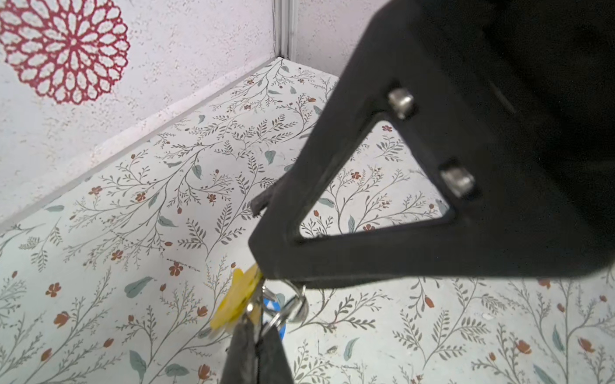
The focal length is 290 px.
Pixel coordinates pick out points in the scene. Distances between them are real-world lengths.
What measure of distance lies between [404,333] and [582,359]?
0.494 ft

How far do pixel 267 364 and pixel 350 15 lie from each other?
681 mm

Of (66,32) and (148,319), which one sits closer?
(148,319)

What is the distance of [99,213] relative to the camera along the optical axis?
1.221 ft

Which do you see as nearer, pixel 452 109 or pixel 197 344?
pixel 452 109

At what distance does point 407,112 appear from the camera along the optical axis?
0.074 meters

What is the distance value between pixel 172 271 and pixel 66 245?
0.506 feet

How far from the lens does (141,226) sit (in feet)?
1.198

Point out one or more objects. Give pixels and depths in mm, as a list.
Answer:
- yellow tag [235,302]: 109 mm

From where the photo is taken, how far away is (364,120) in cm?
8.3

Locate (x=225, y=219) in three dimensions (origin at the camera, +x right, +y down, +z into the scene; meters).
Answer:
(-0.112, 0.034, 0.385)

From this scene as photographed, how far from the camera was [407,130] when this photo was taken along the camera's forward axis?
77mm

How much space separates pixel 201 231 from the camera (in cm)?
37.0

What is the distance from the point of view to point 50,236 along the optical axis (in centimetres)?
34.3

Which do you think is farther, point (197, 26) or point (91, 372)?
point (197, 26)

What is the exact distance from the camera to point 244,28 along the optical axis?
622 mm

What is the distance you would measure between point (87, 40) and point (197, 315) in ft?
1.304

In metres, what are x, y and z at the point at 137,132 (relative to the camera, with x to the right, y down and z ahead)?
(-0.320, -0.105, 0.500)
